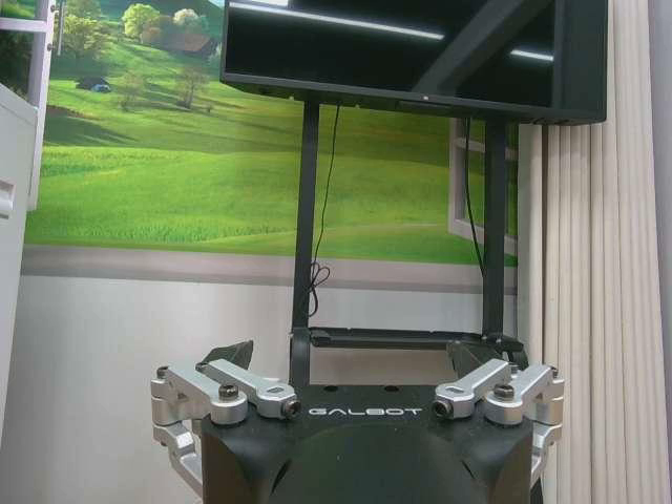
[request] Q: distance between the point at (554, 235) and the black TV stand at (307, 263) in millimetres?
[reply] approximately 663 mm
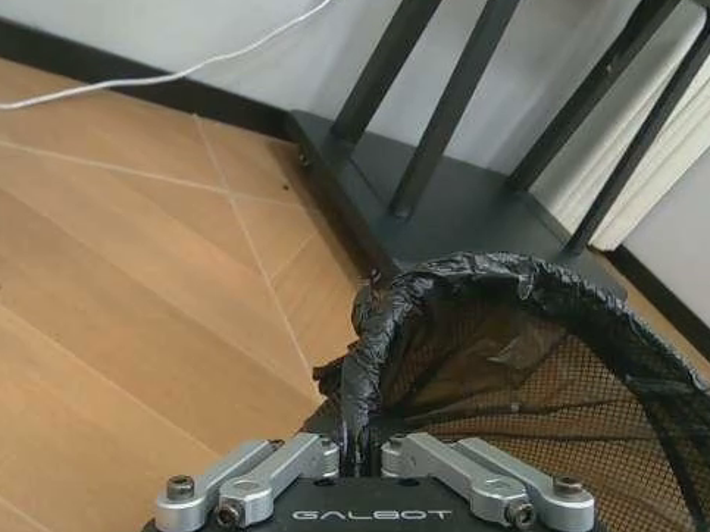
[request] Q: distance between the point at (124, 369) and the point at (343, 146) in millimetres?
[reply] approximately 610 mm
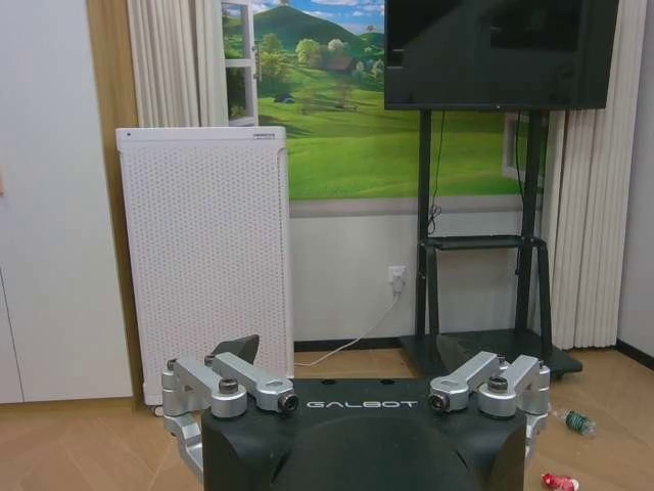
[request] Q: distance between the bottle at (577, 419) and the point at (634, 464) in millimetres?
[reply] approximately 182 mm
